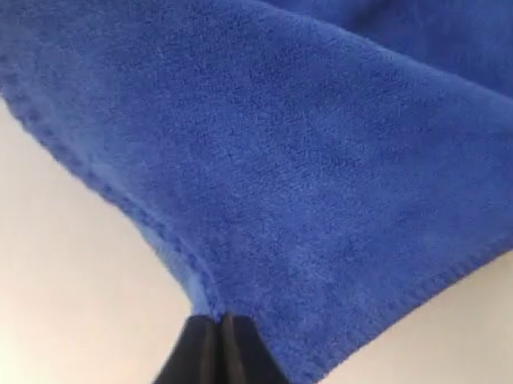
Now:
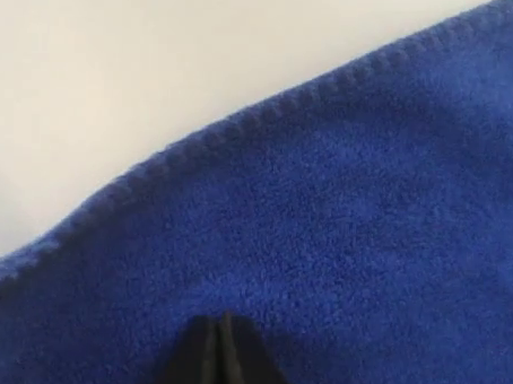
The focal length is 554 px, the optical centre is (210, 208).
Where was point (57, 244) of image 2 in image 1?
out of view
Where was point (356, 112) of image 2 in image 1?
out of view
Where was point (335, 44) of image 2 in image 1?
out of view
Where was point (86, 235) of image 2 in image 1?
out of view
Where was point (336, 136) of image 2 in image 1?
out of view
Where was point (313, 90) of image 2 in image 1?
out of view
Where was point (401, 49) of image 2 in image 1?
out of view
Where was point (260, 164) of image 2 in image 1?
out of view
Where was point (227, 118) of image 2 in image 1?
out of view
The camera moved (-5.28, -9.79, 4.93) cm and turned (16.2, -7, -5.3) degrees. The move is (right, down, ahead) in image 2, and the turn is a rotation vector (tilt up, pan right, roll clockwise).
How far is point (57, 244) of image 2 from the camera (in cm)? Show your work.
Match in image 1: out of view, so can't triangulate
Depth: about 11.7 cm
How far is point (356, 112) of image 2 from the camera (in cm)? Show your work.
Match in image 1: out of view, so can't triangulate
Depth: about 13.0 cm
